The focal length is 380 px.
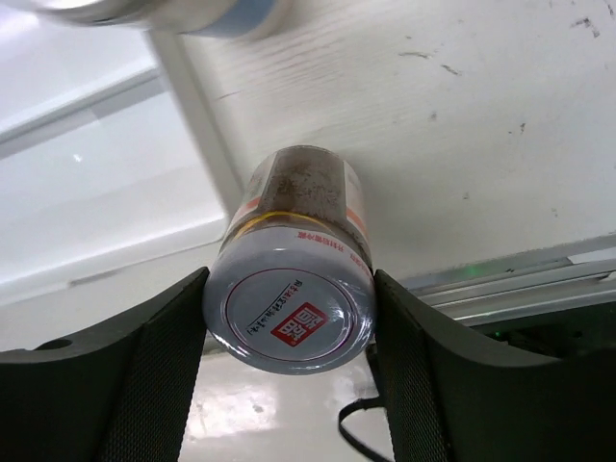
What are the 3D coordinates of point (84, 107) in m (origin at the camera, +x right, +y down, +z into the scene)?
(-0.147, -0.085, 0.244)

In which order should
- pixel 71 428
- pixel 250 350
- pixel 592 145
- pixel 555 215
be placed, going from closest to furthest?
pixel 71 428 → pixel 250 350 → pixel 592 145 → pixel 555 215

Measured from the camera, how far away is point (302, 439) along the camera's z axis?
1.156 feet

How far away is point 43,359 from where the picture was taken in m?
0.06

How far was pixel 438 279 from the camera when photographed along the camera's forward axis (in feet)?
0.90

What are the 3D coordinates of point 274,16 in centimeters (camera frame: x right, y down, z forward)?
(-1.7, -11.2, 19.0)

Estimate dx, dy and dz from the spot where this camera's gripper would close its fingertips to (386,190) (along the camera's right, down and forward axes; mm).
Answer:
(57, -47, 97)

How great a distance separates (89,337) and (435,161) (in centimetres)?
21.0

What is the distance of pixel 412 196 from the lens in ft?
0.81

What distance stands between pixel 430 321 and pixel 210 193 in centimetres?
20.1

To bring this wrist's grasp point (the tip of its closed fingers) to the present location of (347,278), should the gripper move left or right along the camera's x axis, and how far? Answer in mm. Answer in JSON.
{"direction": "right", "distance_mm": 19}

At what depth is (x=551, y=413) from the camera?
1.81 inches

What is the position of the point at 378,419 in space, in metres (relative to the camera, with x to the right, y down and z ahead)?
(0.062, 0.162, 0.332)

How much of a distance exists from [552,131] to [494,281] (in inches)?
4.34

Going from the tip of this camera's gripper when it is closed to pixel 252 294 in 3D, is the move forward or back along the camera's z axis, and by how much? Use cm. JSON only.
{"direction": "back", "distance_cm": 2.6}

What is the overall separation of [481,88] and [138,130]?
215 mm

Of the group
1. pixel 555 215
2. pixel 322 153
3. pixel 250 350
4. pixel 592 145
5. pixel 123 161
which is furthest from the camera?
pixel 123 161

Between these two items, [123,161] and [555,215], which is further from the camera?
[123,161]

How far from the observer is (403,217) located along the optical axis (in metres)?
0.25

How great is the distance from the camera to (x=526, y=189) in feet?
0.77

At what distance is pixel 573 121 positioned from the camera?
0.701ft

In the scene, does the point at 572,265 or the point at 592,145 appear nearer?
the point at 592,145

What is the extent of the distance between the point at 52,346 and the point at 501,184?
0.24 m

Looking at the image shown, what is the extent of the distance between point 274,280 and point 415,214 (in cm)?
15.7

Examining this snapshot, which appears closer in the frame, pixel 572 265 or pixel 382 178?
pixel 382 178

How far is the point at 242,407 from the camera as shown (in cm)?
34.5

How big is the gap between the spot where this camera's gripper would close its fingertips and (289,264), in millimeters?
33
